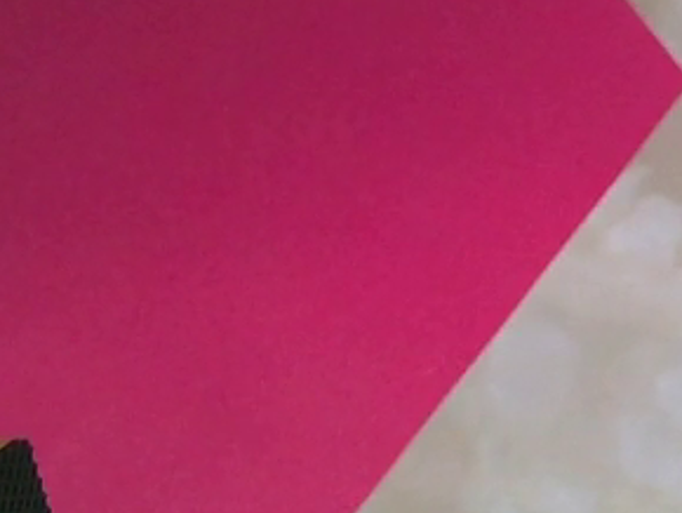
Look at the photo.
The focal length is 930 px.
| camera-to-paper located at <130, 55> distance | 15.5cm |
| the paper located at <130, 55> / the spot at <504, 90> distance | 7.0cm |
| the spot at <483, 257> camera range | 17.5cm |
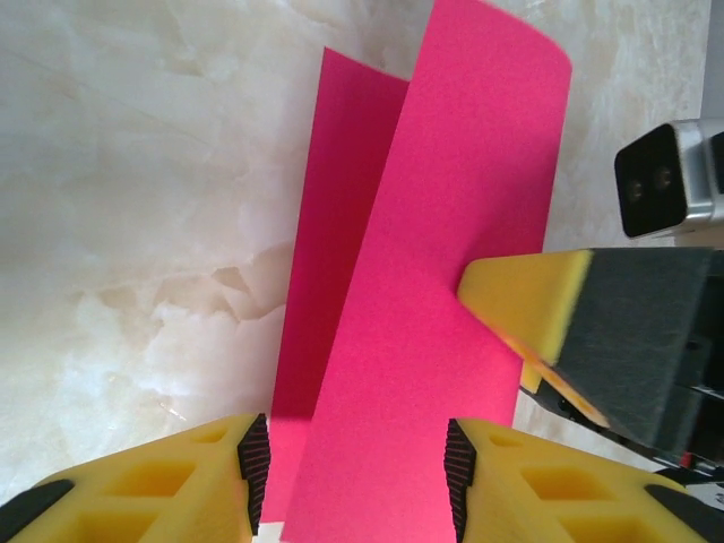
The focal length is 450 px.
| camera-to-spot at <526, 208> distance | 16.7cm |
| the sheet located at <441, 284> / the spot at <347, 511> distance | 8.0cm |
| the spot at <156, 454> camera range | 7.2cm |
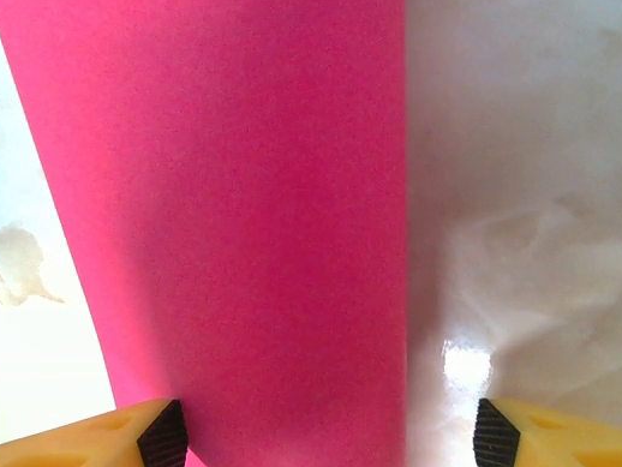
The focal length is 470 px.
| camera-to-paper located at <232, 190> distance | 9.5cm |
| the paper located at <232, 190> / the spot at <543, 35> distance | 6.1cm |
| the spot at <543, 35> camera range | 7.3cm |
